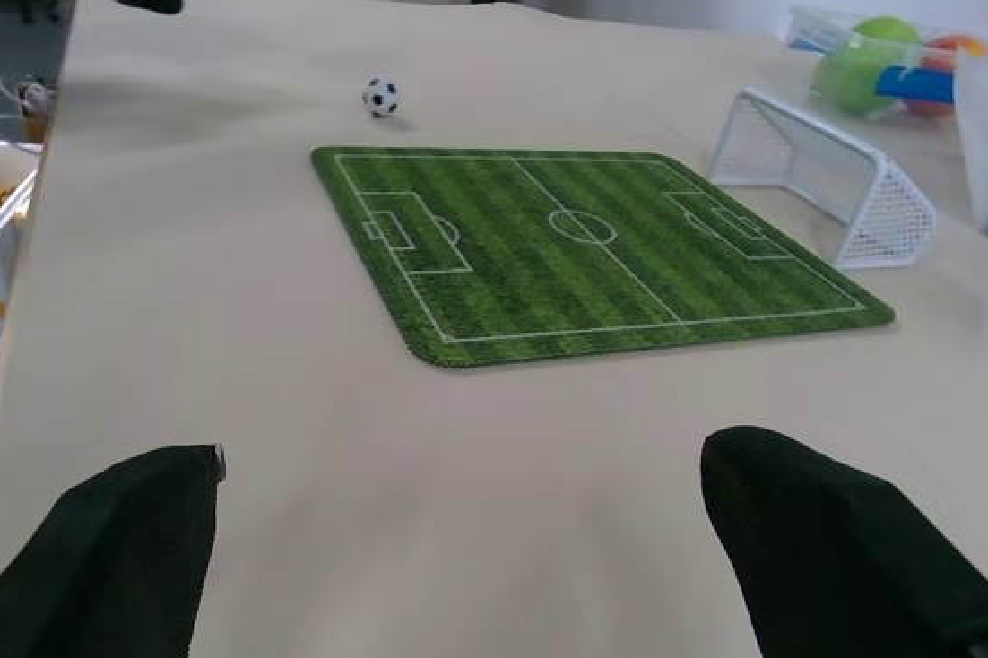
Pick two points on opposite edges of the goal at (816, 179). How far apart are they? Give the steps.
Real span ≈ 12.8 cm
Edges: (727, 119), (922, 251)
Span in pixels = √((922 - 727)² + (251 - 119)²) = 235 px
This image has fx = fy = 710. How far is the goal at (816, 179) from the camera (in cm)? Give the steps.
Distance = focal length · real span / span in pixels = 710 · 12.8 / 235 = 38.7 cm
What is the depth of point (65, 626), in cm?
6.0
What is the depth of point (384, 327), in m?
0.26
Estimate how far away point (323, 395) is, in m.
0.22
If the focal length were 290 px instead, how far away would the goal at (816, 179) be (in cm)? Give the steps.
Distance = focal length · real span / span in pixels = 290 · 12.8 / 235 = 15.8 cm
